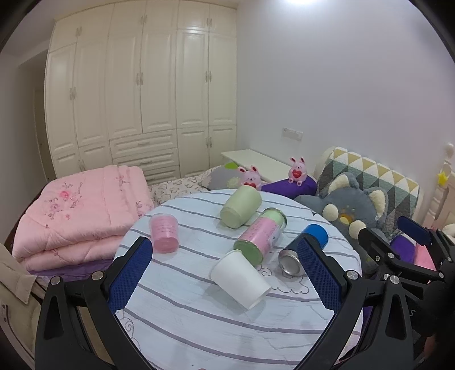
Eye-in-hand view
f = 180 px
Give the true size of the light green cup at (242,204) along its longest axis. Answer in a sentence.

It comes to about 12.0 cm.

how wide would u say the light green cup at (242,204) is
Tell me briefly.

Somewhere near 7.1 cm.

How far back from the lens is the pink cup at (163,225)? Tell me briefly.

About 34.4 cm.

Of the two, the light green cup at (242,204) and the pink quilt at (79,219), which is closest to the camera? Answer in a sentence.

The light green cup is in front.

